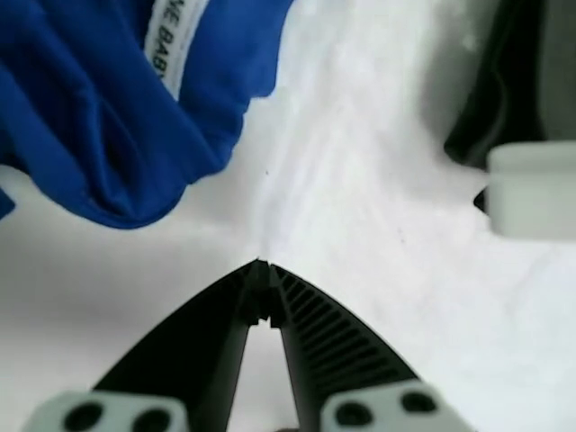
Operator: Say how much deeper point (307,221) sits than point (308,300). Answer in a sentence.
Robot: Subtracting the depth of point (308,300) from that of point (307,221) gives 1.0 inches.
